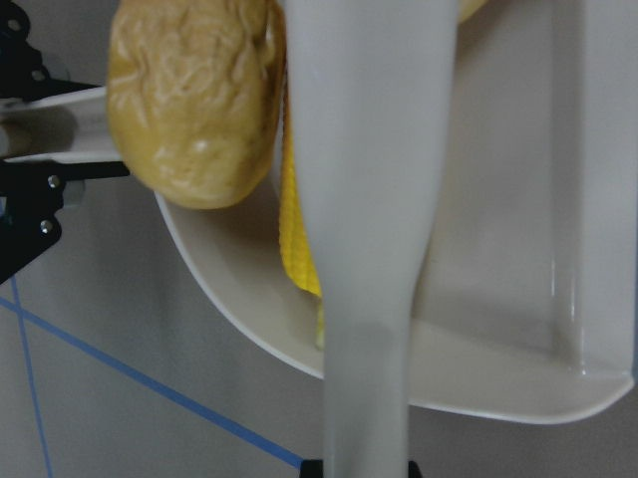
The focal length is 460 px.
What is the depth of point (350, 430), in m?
0.12
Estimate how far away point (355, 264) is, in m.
0.12
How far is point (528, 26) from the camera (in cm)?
16.0
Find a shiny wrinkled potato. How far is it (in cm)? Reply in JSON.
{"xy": [195, 65], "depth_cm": 12.8}
